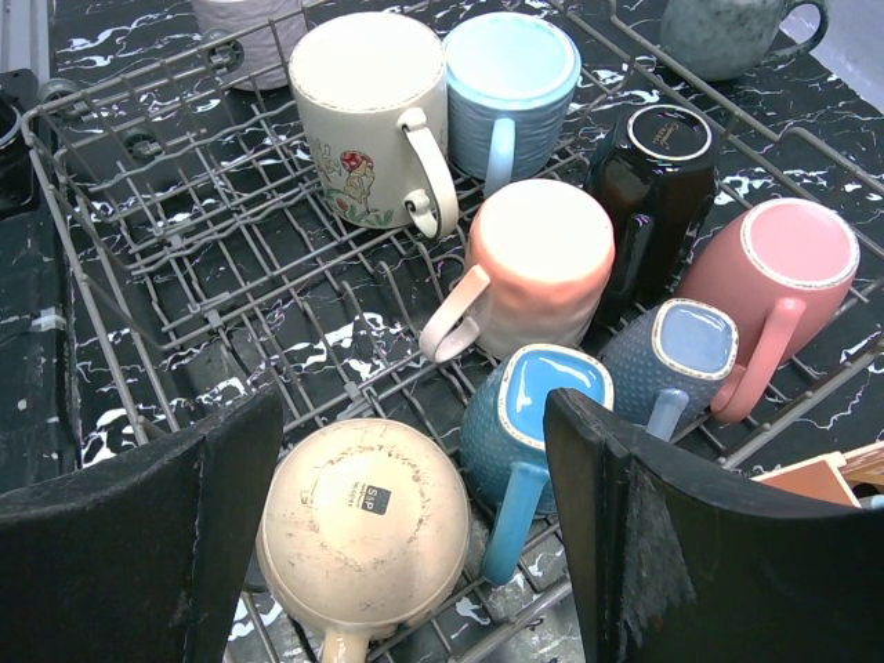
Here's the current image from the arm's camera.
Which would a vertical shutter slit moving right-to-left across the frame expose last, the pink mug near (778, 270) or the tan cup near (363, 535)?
the tan cup
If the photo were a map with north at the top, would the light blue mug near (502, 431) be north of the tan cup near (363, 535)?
yes
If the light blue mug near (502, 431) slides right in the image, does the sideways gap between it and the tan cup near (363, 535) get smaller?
no
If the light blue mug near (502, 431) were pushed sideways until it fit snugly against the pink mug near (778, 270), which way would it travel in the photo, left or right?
right
